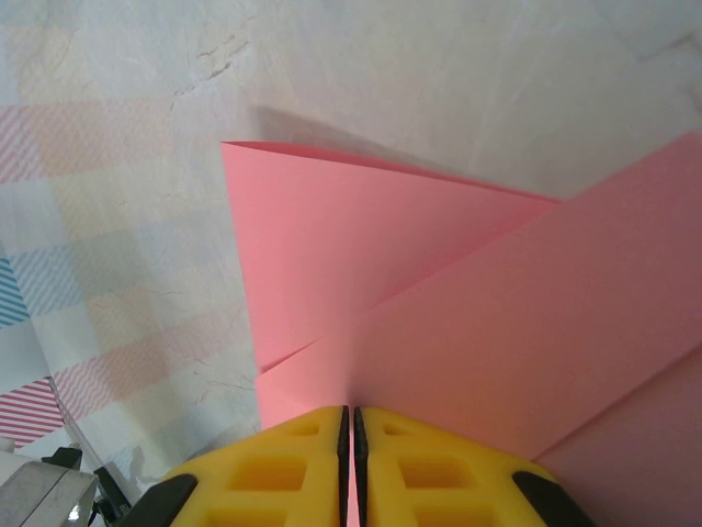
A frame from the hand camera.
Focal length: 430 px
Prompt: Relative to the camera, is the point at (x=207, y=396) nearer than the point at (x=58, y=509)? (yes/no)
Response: No.

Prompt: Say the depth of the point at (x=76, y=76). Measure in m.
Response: That's 0.153 metres.

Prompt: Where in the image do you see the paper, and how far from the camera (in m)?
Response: (x=494, y=318), 0.060 metres

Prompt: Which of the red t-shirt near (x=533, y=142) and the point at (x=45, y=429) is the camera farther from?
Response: I can't see the red t-shirt here.

